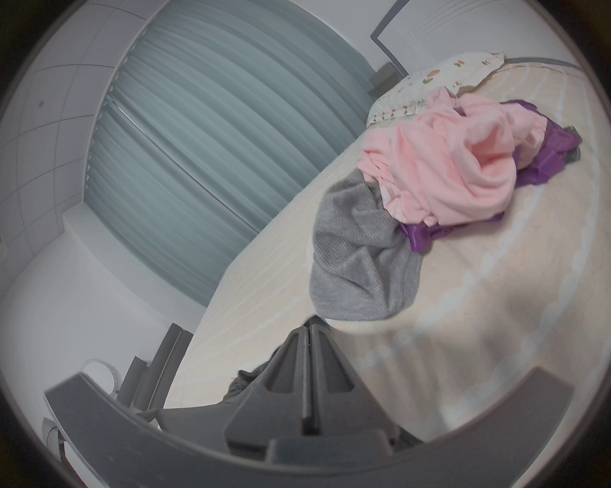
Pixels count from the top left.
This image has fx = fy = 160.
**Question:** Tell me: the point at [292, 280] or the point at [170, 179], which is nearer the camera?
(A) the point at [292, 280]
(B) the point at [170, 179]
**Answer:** A

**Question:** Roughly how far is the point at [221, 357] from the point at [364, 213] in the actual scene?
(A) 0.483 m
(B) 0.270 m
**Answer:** A

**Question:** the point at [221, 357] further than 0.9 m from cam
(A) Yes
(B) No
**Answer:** B

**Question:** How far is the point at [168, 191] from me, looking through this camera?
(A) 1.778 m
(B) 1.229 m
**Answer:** B

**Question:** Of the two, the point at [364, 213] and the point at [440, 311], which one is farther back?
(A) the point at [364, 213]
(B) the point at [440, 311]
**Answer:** A

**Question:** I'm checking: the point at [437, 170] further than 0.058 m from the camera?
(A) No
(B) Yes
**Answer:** B

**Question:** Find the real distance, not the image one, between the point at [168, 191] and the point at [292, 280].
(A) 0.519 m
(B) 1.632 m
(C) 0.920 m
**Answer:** B

